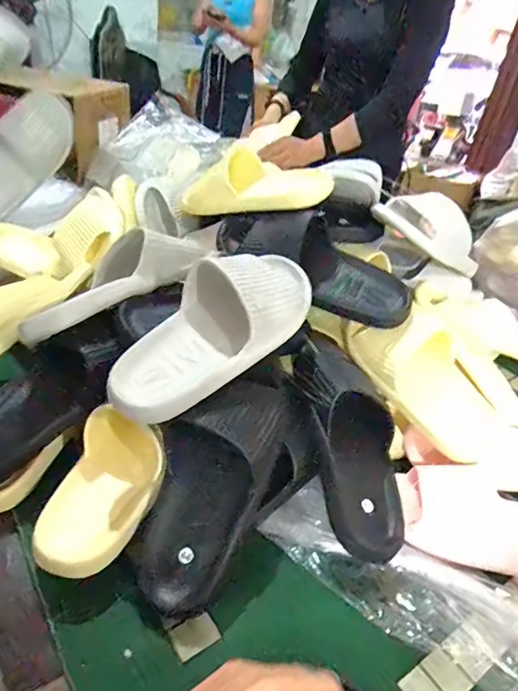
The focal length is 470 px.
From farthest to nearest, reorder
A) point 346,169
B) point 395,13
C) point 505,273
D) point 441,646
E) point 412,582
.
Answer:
point 505,273 → point 395,13 → point 346,169 → point 412,582 → point 441,646

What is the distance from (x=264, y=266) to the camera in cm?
56.2

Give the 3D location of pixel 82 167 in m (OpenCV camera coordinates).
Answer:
(-0.455, -0.454, 1.214)

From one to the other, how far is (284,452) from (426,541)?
195mm

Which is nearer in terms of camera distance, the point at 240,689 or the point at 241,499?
the point at 240,689

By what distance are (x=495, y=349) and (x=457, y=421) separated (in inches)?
10.68

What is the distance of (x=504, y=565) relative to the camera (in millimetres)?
507

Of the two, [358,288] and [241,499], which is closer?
[241,499]

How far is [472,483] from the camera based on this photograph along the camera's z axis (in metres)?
0.56

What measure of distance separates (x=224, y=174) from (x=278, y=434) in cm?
44.4

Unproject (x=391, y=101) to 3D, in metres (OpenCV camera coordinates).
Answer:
(0.341, -0.629, 1.267)

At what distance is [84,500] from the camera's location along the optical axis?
0.45 meters

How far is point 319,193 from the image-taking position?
0.64 meters

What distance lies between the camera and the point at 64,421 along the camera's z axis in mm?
492

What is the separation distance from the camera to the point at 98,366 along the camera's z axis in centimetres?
50.1

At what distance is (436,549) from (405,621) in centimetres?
10.0

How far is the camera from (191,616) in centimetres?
41.1

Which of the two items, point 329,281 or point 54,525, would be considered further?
point 329,281

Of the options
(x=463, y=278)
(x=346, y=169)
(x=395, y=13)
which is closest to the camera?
(x=346, y=169)

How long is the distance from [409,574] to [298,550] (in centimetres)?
11.3

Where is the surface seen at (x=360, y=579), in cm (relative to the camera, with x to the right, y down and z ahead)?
(10.2, 23.7, 46.5)

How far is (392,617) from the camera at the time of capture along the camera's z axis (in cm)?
44.2

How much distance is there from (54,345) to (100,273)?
0.12 m
